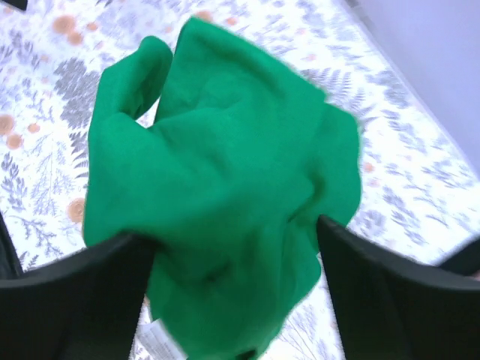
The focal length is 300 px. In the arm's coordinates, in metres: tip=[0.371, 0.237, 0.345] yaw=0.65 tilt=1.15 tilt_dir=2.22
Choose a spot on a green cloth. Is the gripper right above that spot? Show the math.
Green cloth: at (192, 166)
Spot straight below the gripper: (237, 221)
Error right in the picture ≈ -0.020 m
Error up in the picture ≈ 0.022 m
Picture right, in the arm's axes = (cos(yaw), sin(yaw)) = (cos(0.65), sin(0.65)) = (0.796, 0.605)
Picture up, in the arm's axes = (-sin(yaw), cos(yaw)) = (-0.605, 0.796)
Move = error right · picture right + error up · picture up = -0.020 · (0.796, 0.605) + 0.022 · (-0.605, 0.796) = (-0.029, 0.005) m
New position = tip + move = (0.371, 0.237) + (-0.029, 0.005) = (0.342, 0.242) m
Length of the move = √((-0.029)² + 0.005²) = 0.029 m
Lined up (within 0.02 m)? 0.029 ≥ 0.02, so no
